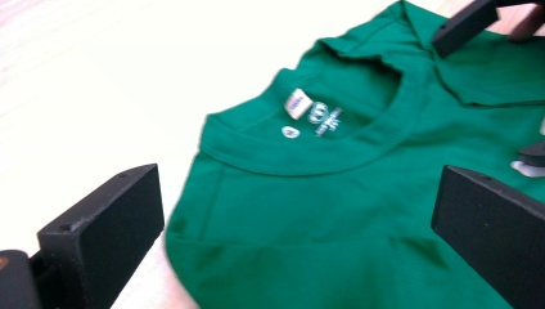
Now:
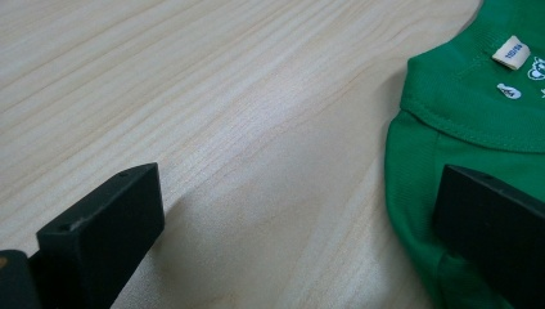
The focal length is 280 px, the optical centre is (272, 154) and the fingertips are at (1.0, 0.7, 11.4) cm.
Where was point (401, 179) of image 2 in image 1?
[192, 196]
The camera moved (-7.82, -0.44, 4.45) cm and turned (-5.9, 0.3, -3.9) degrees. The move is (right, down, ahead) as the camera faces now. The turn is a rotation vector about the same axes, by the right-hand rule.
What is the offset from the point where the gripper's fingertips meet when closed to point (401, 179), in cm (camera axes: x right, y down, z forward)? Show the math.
Match in image 1: (192, 196)
Lens distortion: small
With the camera's turn undone = (192, 196) rotated by (5.9, -0.3, 3.9) degrees = (189, 161)
Parallax in x = 189 - 401 = -212 px
Pixels from centre = 189 - 272 = -83 px
Depth = (focal length × move right - pixels from centre × move ahead) / parallax = (280 × (-7.82) - (-83) × 4.45) / (-212) = (-2189.6 - (-369.35)) / (-212) = -1820.25 / (-212) = 8.6 cm
Right of the camera = (x - centre x) × depth / focal length = (401 - 272) × 8.6 / 280 = 4.0 cm
Down from the camera = (y - centre y) × depth / focal length = (179 - 154) × 8.6 / 280 = 0.8 cm
Offset = (right, down, depth) - fingertips = (4.0, 0.8, 8.6) - (1.0, 0.7, 11.4) = (3.0, 0.1, -2.8) cm
Between the fingers? maybe
